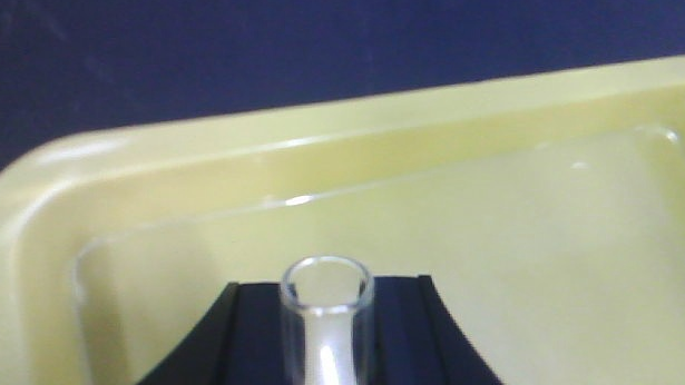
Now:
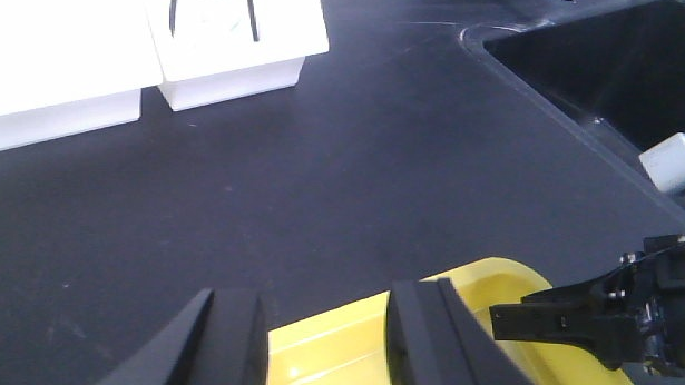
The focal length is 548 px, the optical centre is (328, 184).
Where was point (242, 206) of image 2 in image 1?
out of view
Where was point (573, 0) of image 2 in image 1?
out of view
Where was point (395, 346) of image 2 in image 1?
on the gripper
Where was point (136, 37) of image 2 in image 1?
out of view
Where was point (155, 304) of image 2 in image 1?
[183, 14]
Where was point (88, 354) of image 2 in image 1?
[72, 68]
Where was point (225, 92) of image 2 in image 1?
out of view
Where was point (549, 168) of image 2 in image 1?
out of view
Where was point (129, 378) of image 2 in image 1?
on the gripper
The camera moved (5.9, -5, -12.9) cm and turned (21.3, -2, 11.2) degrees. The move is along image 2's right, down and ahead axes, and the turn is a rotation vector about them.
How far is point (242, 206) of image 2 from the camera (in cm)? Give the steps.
Same point in image 1: out of view, so can't triangulate
Estimated depth ≈ 43.0 cm
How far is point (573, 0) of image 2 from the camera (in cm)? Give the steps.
Same point in image 1: out of view, so can't triangulate
Estimated depth ≈ 82.3 cm
